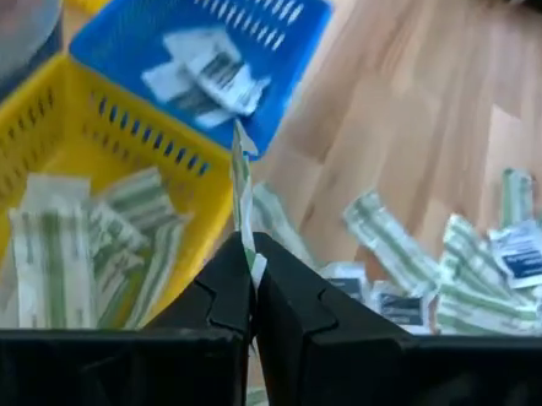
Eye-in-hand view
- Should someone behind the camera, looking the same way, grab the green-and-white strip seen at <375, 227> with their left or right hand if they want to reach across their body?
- left
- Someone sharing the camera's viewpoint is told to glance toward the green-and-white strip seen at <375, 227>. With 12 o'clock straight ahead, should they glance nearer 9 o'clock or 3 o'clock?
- 3 o'clock
